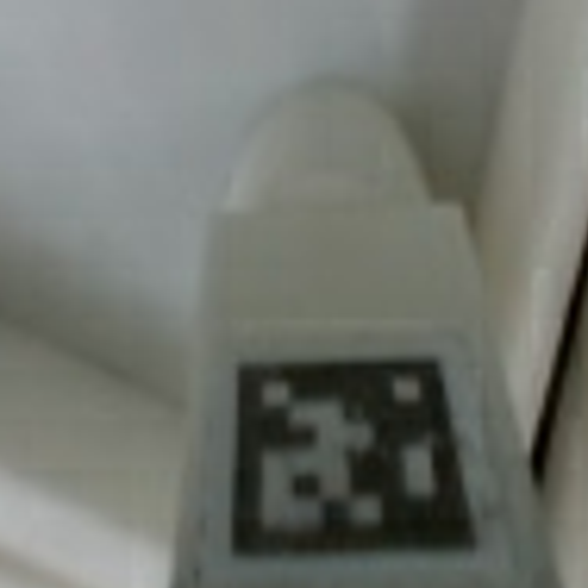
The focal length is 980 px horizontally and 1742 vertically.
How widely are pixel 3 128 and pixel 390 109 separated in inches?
2.22

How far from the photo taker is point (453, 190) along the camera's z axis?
0.478ft

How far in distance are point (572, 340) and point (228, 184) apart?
0.166ft

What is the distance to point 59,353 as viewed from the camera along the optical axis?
0.15 metres

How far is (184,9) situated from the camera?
0.14 m

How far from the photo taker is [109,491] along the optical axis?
0.14 metres

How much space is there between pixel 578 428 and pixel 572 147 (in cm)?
2.3

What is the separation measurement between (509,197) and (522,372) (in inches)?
0.56

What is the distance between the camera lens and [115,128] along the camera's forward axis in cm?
14.5

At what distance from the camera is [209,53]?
14.2cm

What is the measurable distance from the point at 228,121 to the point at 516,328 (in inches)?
1.75

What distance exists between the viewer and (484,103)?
0.14m

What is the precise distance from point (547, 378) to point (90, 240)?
0.07m

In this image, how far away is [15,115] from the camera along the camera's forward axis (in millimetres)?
144

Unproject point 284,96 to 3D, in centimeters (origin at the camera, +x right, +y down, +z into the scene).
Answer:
(-0.1, -1.6, 14.3)

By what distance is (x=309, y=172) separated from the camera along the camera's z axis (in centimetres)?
12.1

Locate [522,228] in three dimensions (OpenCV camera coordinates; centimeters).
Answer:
(3.0, -0.5, 13.0)

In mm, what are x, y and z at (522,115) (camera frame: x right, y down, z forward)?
(31, -14, 135)
